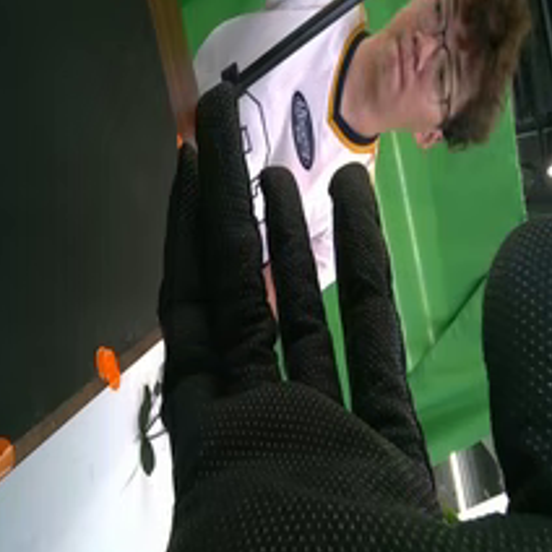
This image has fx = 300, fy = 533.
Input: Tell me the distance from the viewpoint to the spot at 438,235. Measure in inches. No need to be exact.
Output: 52 in
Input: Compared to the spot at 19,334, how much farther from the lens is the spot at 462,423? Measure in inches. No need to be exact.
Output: 46 in
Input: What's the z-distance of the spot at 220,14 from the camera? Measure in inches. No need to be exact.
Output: 43 in
